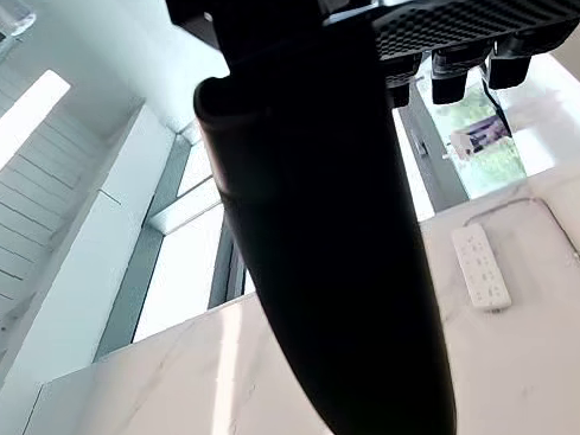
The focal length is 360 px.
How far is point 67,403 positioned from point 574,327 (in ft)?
4.967

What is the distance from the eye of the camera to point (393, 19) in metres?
0.061

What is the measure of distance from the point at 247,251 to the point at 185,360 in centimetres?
110.7

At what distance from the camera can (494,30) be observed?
6.8cm

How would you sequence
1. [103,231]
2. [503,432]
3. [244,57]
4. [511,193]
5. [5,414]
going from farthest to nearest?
[103,231], [5,414], [511,193], [503,432], [244,57]

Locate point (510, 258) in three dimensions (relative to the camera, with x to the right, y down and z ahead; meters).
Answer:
(0.425, 0.080, 0.692)

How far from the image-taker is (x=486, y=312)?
25.84 inches

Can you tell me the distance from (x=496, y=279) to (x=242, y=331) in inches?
24.84

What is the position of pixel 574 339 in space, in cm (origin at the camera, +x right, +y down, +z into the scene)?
(44.3, 19.0, 55.7)

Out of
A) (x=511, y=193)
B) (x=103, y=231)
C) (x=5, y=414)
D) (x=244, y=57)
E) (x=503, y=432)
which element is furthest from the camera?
(x=103, y=231)

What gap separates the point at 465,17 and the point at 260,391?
2.964 ft

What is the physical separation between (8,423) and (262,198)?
1809 mm

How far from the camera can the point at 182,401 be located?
37.63 inches

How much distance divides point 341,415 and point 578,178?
837 millimetres

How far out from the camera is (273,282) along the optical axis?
56mm

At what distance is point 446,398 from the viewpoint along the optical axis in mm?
62

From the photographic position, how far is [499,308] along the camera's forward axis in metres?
0.648

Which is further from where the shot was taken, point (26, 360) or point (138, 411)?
point (26, 360)

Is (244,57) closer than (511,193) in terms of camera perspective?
Yes

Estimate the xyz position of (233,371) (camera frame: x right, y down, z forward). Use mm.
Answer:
(-145, 395, 918)

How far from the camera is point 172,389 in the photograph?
39.43 inches

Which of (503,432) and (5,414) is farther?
(5,414)

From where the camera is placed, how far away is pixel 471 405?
59.0 centimetres
